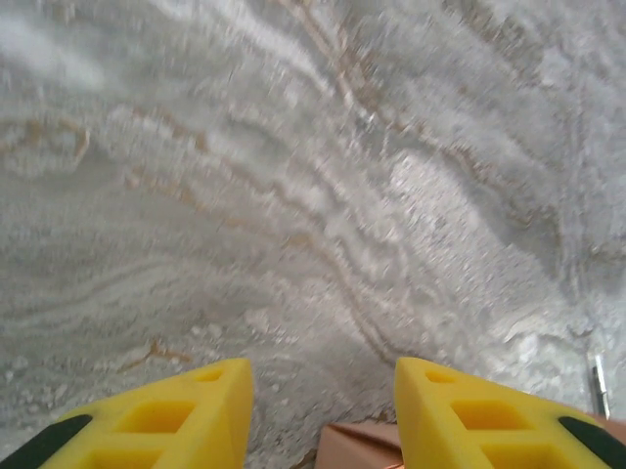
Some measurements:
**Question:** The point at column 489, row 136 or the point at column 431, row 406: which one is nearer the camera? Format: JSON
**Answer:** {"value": "point at column 431, row 406"}

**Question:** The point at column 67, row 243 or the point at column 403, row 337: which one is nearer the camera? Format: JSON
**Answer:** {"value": "point at column 67, row 243"}

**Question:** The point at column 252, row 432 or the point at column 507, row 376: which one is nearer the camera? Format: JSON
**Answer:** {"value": "point at column 252, row 432"}

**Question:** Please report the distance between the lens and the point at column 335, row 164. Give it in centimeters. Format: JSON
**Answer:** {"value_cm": 16}

